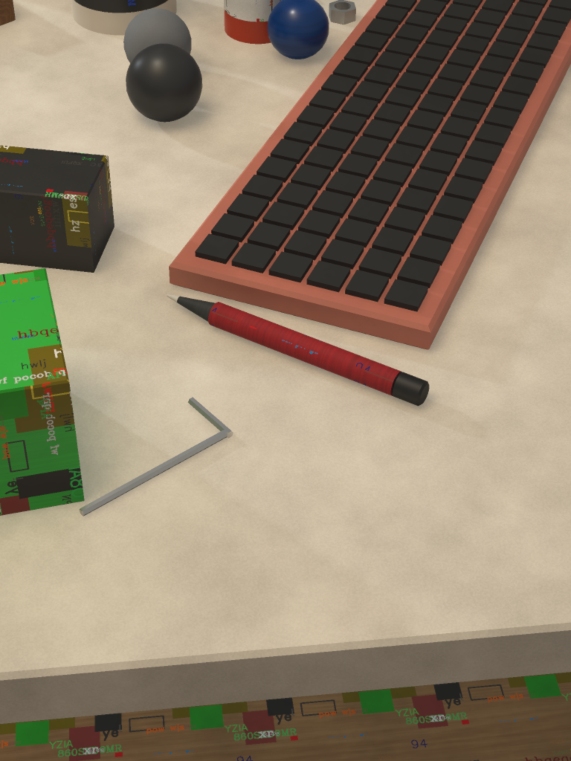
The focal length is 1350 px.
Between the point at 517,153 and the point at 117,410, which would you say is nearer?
the point at 117,410

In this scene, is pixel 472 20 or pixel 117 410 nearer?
pixel 117 410

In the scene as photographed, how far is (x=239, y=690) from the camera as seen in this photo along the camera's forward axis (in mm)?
498

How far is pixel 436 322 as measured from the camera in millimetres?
613

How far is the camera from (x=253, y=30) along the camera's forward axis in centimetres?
82.8

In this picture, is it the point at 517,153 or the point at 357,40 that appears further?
the point at 357,40

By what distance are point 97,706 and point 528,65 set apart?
18.42 inches

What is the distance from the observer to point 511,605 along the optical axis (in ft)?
1.652

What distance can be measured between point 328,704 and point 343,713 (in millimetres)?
20

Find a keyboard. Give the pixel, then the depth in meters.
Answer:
(387, 168), 0.698 meters

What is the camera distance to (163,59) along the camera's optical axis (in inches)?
28.88

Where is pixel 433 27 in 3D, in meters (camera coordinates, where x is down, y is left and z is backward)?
(-0.216, -0.090, -0.823)

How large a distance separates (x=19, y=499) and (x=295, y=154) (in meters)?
0.265

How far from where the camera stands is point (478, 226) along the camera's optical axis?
66.4 centimetres

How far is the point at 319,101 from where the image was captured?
0.748m

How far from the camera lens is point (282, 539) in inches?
20.75

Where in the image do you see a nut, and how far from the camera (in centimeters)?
(342, 12), 84.9 centimeters

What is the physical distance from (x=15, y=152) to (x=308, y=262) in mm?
155

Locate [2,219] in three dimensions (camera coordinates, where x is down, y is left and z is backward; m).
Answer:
(-0.077, 0.135, -0.642)
